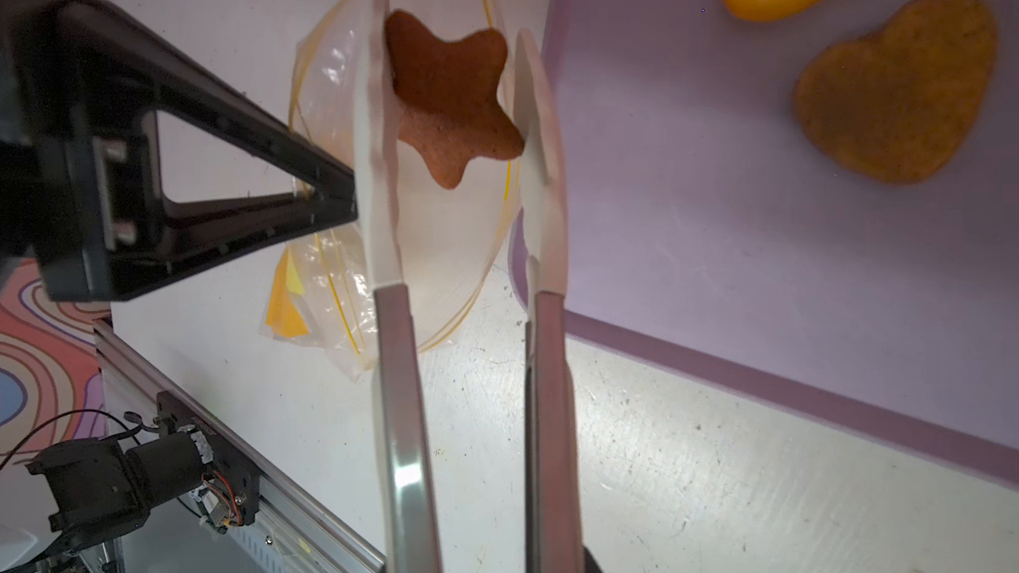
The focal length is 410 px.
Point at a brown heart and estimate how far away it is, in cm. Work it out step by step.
Location: (893, 89)
Edge pixels: (874, 30), (948, 161)
Size in the image = √((948 - 874)² + (161 - 30)²) = 150 px
Real size ≈ 4.9 cm
Depth = focal length · real size / size in the image = 410 · 4.9 / 150 = 13.4 cm
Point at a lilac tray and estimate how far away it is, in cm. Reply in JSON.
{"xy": [752, 224], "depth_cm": 17.4}
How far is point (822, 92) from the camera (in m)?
0.150
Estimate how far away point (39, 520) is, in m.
0.331
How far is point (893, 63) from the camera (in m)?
0.140
